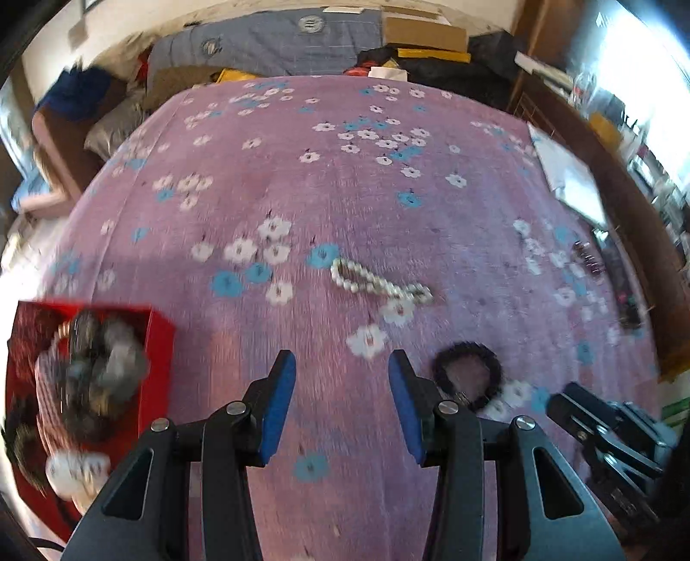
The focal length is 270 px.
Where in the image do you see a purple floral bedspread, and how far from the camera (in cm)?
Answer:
(345, 181), 24.6 cm
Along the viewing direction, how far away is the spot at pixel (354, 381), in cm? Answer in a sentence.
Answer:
The distance from the camera to the spot at pixel (354, 381) is 16.5 cm.
